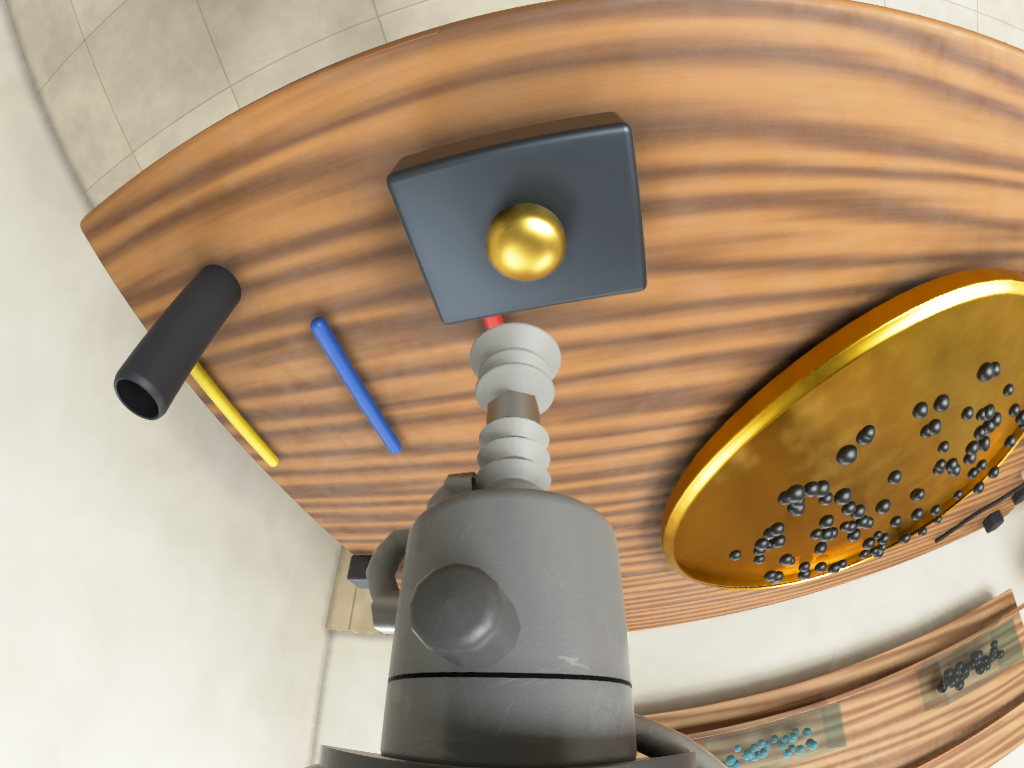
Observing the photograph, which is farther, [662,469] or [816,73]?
[662,469]

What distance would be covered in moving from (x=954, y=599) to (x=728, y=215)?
2287mm

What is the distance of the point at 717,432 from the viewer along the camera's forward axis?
485mm

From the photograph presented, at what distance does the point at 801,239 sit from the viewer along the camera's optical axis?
33.2cm

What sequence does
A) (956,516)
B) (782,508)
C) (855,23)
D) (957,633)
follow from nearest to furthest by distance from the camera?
(855,23) → (782,508) → (956,516) → (957,633)

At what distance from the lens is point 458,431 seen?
20.23 inches

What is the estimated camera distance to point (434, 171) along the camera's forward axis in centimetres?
24.5

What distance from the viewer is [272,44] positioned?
729mm

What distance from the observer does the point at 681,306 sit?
0.389 metres

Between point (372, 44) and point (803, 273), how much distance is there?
0.937m

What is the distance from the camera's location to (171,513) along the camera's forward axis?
119.1 cm

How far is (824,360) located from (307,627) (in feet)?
7.108

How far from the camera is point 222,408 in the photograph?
47.2 centimetres

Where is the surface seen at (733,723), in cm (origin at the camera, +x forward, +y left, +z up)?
(115.3, -77.1, -118.2)

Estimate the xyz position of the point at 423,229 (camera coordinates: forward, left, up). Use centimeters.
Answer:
(27.2, 5.5, 9.7)

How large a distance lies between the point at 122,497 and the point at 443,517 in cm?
153.4

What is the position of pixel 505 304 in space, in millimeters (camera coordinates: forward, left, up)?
(312, 4, 55)

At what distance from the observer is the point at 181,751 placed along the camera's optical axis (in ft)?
2.814

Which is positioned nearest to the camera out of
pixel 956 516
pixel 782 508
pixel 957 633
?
pixel 782 508

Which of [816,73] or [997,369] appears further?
[997,369]

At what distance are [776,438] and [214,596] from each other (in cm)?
174.5

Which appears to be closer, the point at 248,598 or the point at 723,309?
the point at 723,309

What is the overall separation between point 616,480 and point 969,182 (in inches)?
22.02
